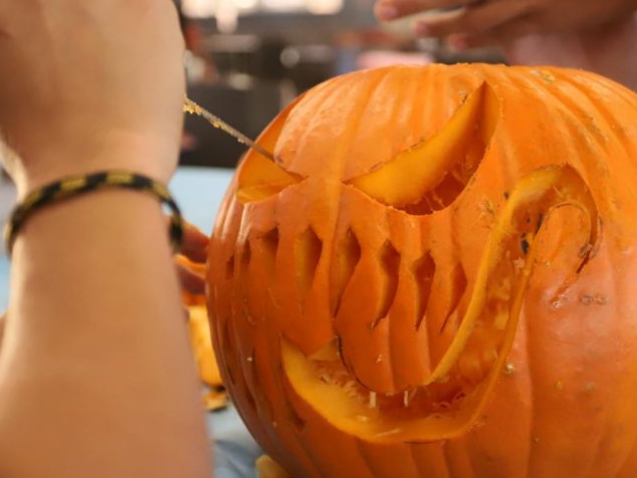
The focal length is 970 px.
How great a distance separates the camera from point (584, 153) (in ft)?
2.29

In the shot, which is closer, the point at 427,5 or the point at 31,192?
the point at 31,192

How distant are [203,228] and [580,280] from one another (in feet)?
3.05

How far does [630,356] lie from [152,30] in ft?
1.33

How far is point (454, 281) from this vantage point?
67cm

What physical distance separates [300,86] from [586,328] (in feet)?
15.4

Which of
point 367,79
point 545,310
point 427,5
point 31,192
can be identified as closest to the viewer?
point 31,192

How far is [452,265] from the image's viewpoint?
669 mm

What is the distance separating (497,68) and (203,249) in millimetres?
325

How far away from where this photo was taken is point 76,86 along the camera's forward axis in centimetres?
43

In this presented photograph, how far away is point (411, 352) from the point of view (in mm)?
674

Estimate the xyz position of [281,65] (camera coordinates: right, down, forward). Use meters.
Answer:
(-0.26, -1.23, 6.90)

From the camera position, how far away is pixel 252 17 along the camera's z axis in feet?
45.0

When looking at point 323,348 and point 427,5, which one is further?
point 427,5

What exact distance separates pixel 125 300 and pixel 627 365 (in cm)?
42

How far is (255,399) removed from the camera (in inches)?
29.5

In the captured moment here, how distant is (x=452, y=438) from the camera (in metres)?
0.67

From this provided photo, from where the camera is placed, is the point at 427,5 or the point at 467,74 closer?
the point at 467,74

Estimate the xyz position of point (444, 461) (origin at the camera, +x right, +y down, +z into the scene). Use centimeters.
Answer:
(9, 16, 68)

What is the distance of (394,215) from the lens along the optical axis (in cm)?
69

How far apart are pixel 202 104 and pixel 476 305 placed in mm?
2065

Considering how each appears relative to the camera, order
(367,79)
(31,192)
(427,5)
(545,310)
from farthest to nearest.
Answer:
1. (427,5)
2. (367,79)
3. (545,310)
4. (31,192)

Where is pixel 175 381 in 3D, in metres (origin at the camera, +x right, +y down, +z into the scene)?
(-0.05, 0.06, 0.38)
